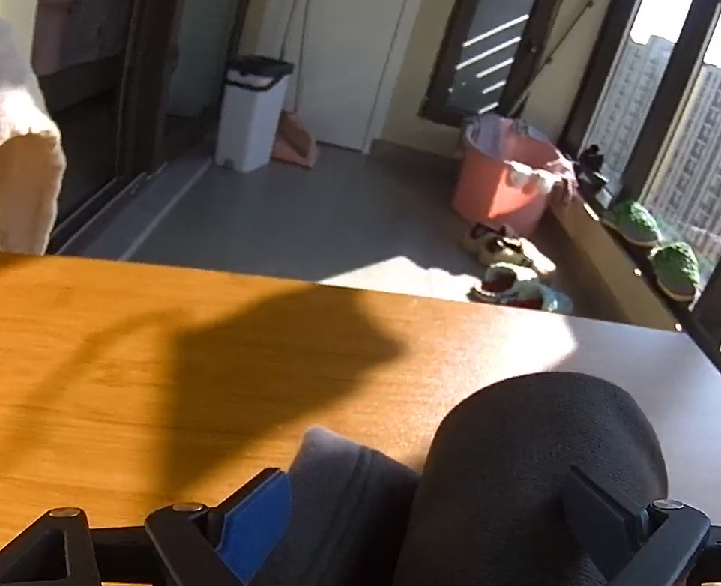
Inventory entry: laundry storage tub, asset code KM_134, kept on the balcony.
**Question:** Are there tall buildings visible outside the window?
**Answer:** Yes, there are.

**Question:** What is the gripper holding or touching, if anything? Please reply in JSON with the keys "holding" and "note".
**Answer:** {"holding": null, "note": "The jaws are open around dark grey fabric items, and no clear grip is visible."}

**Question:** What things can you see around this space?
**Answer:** There is a wooden table with dark grey fabric items on it, a white bin, a pink bucket, some shoes, a pair of green slippers and windows.

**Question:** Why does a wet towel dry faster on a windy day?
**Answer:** Wind carries away the moist air near the towel, so water evaporates from it more quickly.

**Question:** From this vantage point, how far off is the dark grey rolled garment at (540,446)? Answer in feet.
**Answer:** approximately 0.5 feet

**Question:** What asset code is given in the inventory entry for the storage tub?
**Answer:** KM_134

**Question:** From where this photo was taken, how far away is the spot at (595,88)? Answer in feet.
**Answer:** approximately 7.2 feet

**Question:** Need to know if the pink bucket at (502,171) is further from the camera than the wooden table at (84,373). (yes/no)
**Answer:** yes

